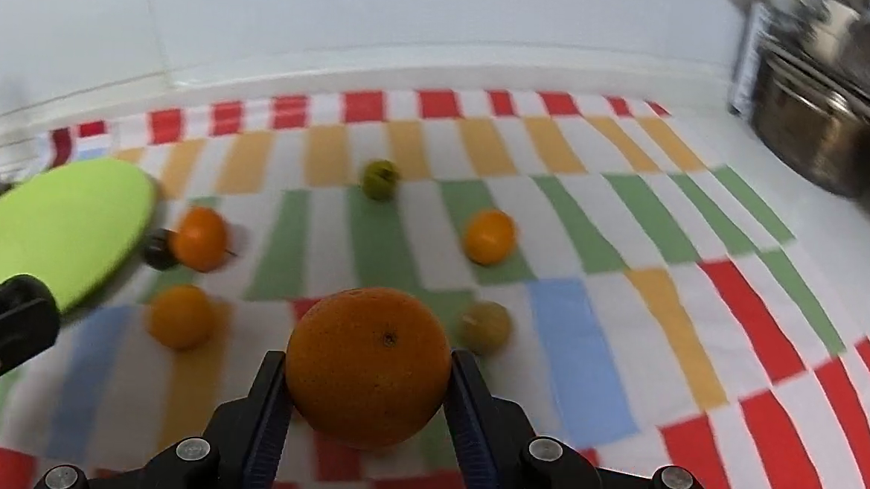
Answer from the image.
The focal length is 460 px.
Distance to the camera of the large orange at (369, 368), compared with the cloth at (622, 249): closer.
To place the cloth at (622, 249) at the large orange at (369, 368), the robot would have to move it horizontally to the left in the image.
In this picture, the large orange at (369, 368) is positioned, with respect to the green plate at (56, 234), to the right.
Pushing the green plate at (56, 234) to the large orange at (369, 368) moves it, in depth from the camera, closer
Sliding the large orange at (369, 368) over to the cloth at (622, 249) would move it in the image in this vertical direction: up.
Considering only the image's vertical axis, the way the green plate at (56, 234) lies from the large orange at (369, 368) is up.
